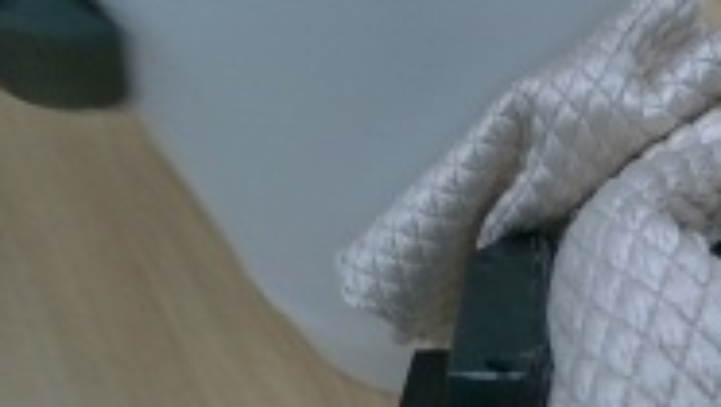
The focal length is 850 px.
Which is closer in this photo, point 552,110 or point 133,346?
point 552,110

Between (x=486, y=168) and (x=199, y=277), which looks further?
(x=199, y=277)

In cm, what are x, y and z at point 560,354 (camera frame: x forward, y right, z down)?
(7.6, 1.9, 1.4)

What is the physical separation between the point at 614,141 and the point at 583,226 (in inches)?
0.45

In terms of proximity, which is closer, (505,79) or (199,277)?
(505,79)

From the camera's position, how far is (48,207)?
0.218 m

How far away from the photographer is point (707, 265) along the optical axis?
0.075m

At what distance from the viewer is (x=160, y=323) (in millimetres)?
190

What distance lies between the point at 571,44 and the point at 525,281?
0.027 meters

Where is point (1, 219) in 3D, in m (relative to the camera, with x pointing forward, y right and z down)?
(0.220, -0.082, 0.004)

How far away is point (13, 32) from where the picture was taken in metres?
0.107

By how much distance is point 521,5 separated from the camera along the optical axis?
0.304 feet

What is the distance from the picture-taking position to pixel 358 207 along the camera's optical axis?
0.104 m

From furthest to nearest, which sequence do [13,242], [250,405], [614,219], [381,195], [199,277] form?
[13,242] > [199,277] > [250,405] > [381,195] > [614,219]

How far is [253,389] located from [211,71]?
3.27 inches

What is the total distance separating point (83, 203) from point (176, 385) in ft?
0.192

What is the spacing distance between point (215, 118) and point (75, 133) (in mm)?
125

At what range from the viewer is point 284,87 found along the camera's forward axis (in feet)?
0.359

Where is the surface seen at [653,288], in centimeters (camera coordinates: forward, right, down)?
(7.3, 2.6, 0.8)

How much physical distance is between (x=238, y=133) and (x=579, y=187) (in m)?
0.049

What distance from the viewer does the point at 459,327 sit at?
0.083 meters

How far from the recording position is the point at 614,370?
0.231 feet

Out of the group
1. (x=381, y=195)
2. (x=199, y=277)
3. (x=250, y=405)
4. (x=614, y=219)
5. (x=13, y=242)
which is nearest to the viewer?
(x=614, y=219)
